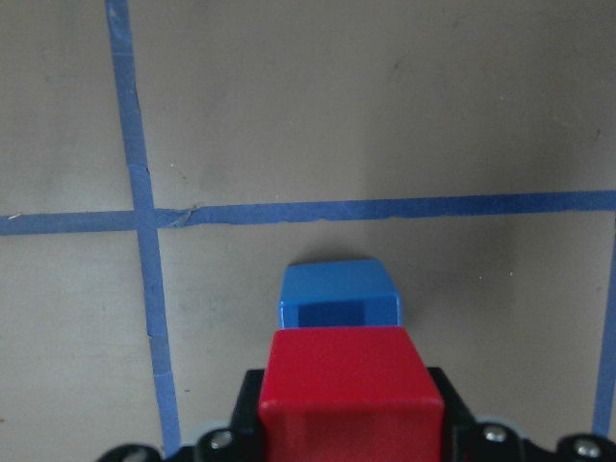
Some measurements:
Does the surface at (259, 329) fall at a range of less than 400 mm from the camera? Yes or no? Yes.
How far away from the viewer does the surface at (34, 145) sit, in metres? Approximately 0.213 m.
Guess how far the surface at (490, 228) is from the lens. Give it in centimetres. Approximately 22.1 cm.
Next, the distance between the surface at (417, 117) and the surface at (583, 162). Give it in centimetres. Approximately 8.4 cm.
